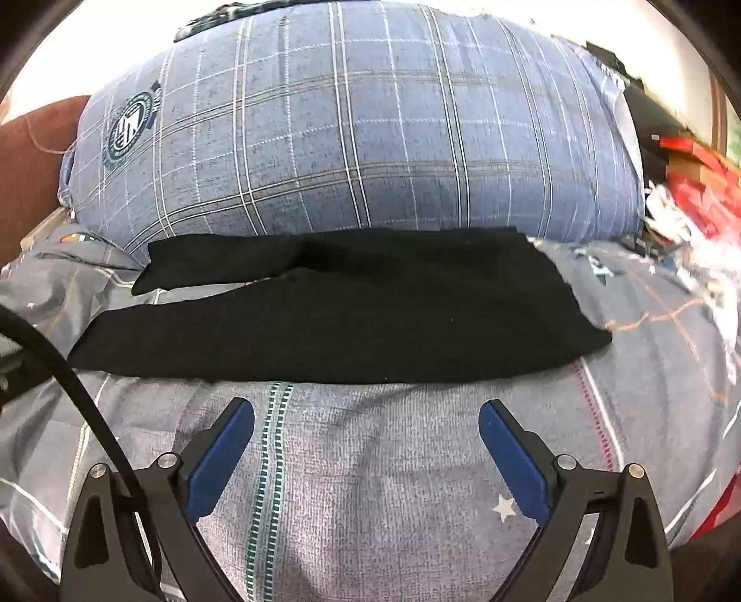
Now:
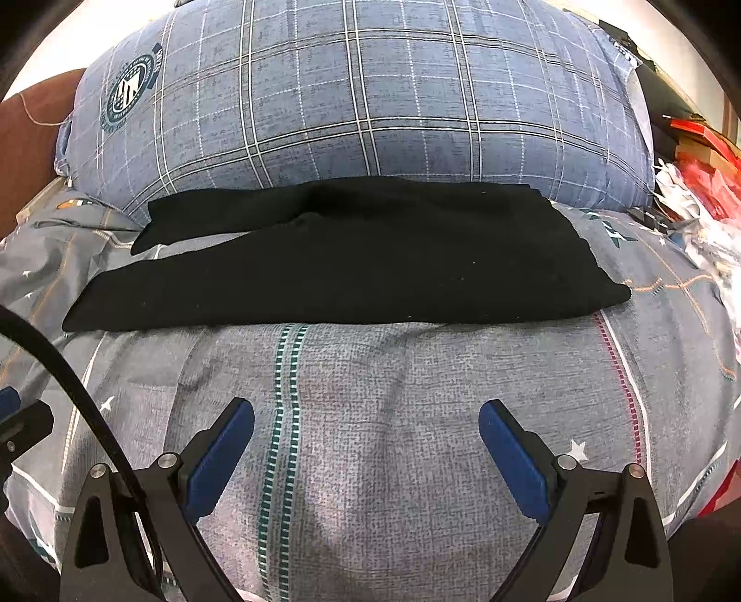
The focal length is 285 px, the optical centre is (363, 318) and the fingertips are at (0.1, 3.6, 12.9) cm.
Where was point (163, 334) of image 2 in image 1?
[163, 383]
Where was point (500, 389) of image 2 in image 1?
[470, 444]
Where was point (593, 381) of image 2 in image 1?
[567, 430]
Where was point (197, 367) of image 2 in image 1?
[194, 417]
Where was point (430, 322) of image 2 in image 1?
[405, 383]
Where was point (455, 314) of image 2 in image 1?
[432, 373]
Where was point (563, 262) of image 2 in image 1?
[545, 310]
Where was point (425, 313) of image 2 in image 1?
[404, 372]
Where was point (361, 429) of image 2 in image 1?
[335, 481]
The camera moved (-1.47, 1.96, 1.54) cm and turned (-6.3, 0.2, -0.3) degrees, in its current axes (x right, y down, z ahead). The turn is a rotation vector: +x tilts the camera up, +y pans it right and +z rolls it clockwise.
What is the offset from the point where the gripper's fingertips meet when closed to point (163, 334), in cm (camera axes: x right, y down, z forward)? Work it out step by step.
Same point in image 1: (163, 383)
Lens distortion: too large to triangulate
Estimated depth ≈ 18.6 cm
Right of the camera ≈ -16.0 cm
Down from the camera ≈ 1.3 cm
Offset = (right, down, depth) - fingertips = (-16.0, 1.3, 18.6) - (0.1, 3.6, 12.9) = (-16.1, -2.3, 5.7) cm
Between the fingers? no
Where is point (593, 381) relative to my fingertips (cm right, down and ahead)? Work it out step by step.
Same point in image 1: (567, 430)
Lens distortion: too large to triangulate
Estimated depth ≈ 14.1 cm
Right of the camera ≈ 15.5 cm
Down from the camera ≈ 4.3 cm
Offset = (right, down, depth) - fingertips = (15.5, 4.3, 14.1) - (0.1, 3.6, 12.9) = (15.4, 0.7, 1.2) cm
Between the fingers? no
